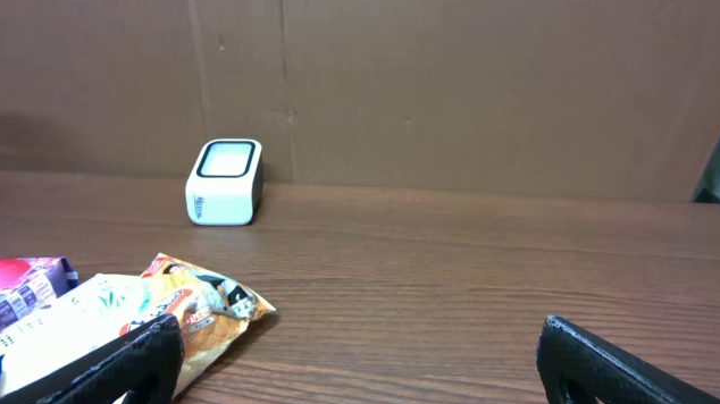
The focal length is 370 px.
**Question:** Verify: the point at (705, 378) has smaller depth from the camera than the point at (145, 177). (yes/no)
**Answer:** Yes

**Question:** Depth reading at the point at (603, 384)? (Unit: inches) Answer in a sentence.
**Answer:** Measured from the camera, the point at (603, 384) is 2.8in away.

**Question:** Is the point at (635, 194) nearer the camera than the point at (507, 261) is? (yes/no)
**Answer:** No

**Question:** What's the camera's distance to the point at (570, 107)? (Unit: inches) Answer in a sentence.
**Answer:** The depth at the point at (570, 107) is 21.8in.

